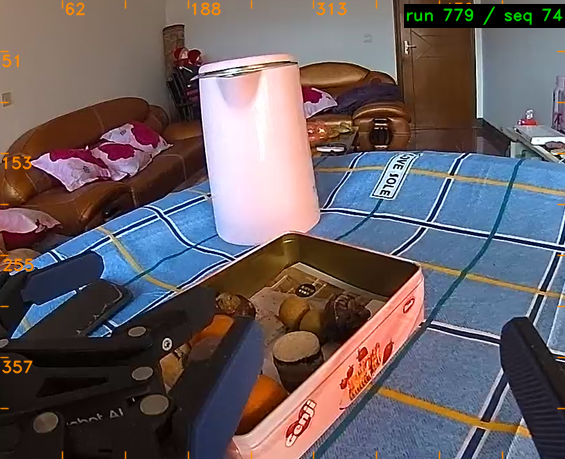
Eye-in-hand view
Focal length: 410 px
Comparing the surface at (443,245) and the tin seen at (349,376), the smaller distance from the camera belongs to the tin seen at (349,376).
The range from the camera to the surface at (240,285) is 14.4 inches.
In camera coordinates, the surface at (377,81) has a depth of 142.3 inches.
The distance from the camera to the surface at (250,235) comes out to 19.2 inches.
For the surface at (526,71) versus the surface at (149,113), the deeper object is the surface at (149,113).
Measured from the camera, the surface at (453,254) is 15.1 inches away.
